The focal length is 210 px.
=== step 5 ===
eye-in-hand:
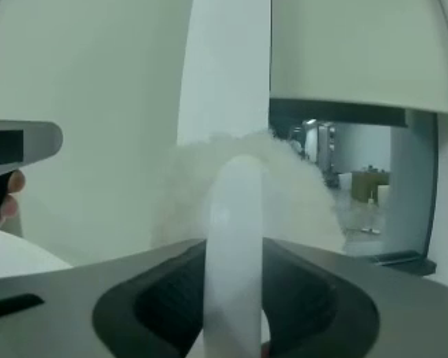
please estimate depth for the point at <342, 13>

It's roughly 20.3 inches from the lens.

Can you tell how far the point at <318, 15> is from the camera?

20.9 inches from the camera.

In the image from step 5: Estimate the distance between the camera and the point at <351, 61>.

Depth: 21.3 inches.

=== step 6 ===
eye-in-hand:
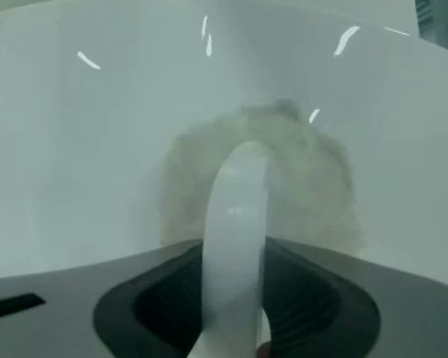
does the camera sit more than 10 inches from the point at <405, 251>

No

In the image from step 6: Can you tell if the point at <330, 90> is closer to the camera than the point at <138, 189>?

Yes

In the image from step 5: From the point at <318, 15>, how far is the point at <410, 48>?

Looks like 15.5 inches.

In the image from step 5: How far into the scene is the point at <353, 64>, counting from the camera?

I'd estimate 21.3 inches.

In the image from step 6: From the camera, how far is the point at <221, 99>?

The depth is 5.7 inches.

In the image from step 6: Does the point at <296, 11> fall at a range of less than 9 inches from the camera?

Yes

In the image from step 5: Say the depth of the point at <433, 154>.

Somewhere near 28.0 inches.

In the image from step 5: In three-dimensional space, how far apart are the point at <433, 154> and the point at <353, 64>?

Around 26.1 inches, point to point.

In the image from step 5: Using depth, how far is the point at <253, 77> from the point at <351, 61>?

About 15.4 inches.

